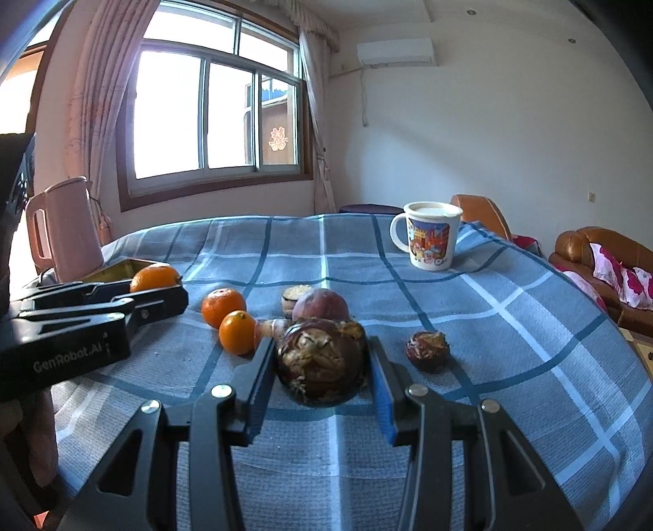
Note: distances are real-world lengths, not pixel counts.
The straight-line distance between pixel (397, 131) and pixel (152, 286) is 8.7 feet.
The photo places pixel (176, 169) at a depth of 4.2 feet.
Between pixel (252, 212) and pixel (397, 131), the object deeper in the scene is pixel (397, 131).
The distance from the camera to pixel (413, 135) comes out to 6.7 feet.
The distance separating pixel (426, 130) and pixel (176, 169) is roughly 7.2 feet.
The distance from pixel (413, 135) to pixel (252, 212) is 5.7 feet.
Of pixel (152, 286) and pixel (426, 130), the one sitting further away is pixel (426, 130).
